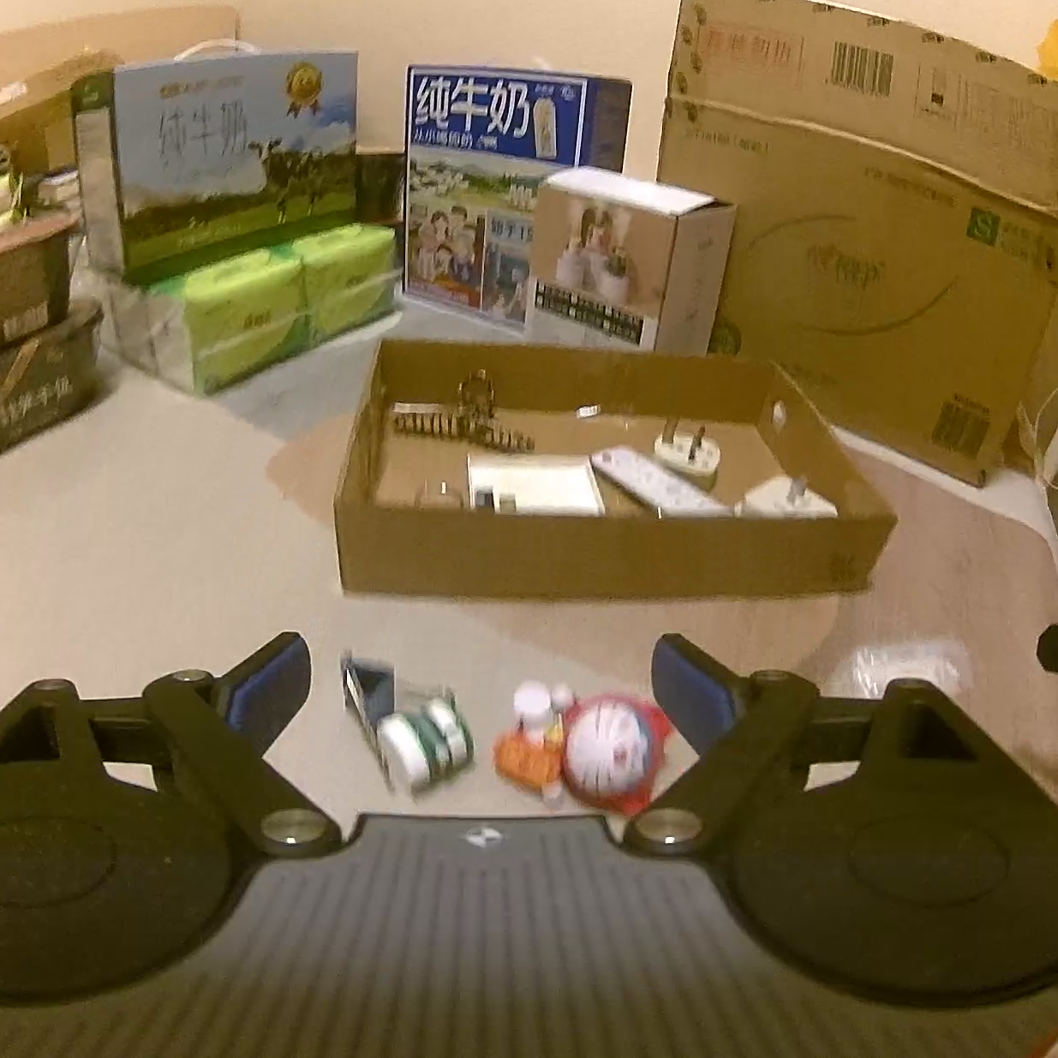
the white plug @ (687, 452) width across (centimetres) = 5
camera-to-large cardboard box @ (397, 545) distance (centimetres) = 33
the white plug @ (687, 452) z-depth (centimetres) = 46
